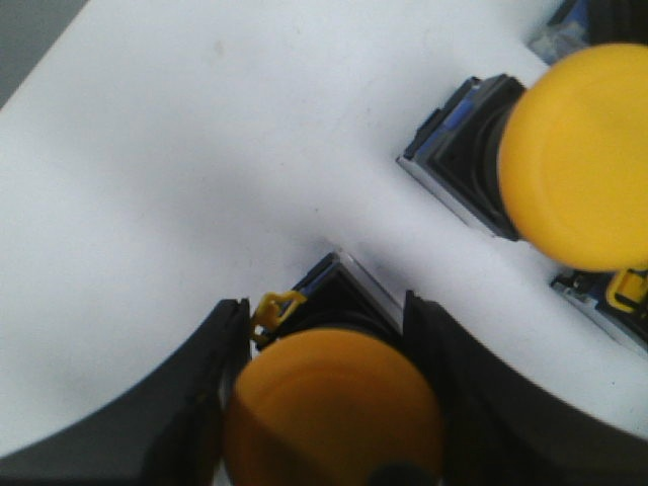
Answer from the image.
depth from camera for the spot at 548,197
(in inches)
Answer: 3.2 inches from the camera.
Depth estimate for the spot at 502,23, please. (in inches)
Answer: Estimated at 6.0 inches.
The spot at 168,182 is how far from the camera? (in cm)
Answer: 15.1 centimetres from the camera.
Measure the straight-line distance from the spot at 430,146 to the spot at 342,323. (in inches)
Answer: About 1.9 inches.
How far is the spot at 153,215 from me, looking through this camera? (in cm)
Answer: It's roughly 15.2 centimetres from the lens.
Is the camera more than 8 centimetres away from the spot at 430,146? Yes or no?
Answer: yes
